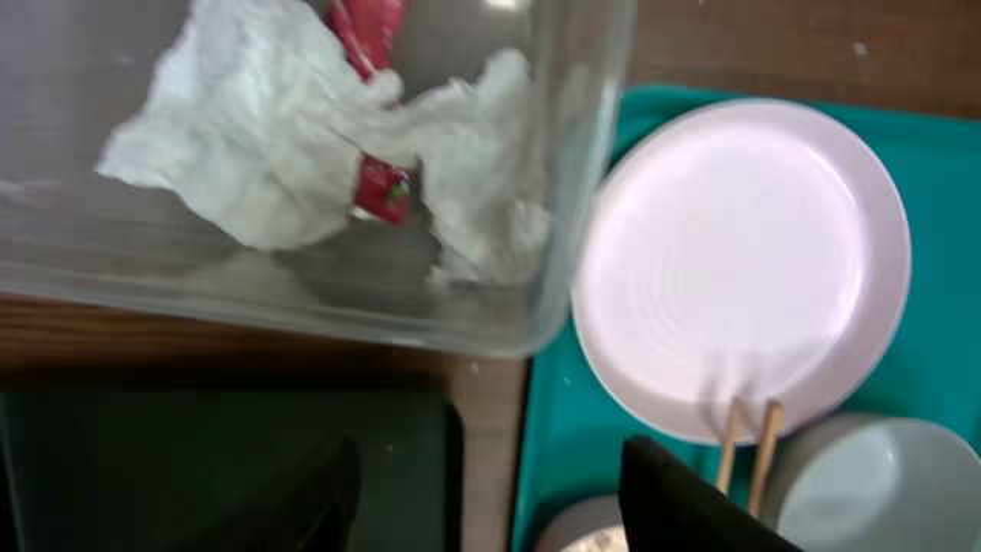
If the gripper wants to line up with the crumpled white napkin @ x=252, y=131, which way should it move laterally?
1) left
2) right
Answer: 1)
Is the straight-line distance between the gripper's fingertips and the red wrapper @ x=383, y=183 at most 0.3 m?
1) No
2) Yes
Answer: 2)
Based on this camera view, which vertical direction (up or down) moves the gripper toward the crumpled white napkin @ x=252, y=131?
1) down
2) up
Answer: 2)
